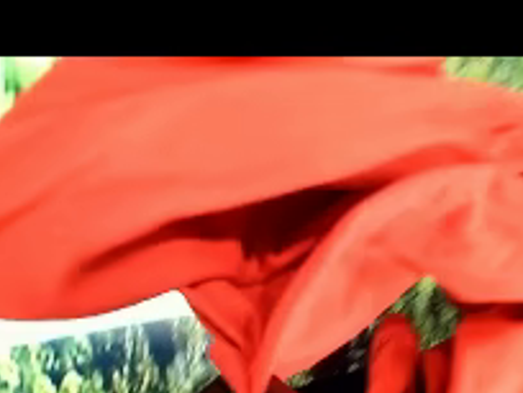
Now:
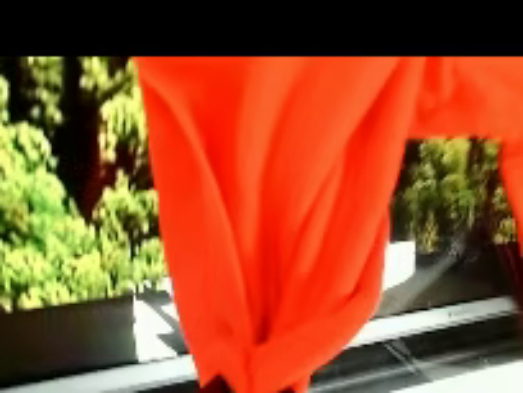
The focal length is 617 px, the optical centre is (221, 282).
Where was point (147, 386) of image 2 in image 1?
out of view
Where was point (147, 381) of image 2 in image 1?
out of view
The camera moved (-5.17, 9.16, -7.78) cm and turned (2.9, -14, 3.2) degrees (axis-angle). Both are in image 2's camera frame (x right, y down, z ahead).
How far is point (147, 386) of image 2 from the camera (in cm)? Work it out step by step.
In image 1: out of view, so can't triangulate
Depth ≈ 27.9 cm
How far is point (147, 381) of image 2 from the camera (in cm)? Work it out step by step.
In image 1: out of view, so can't triangulate
Depth ≈ 27.9 cm
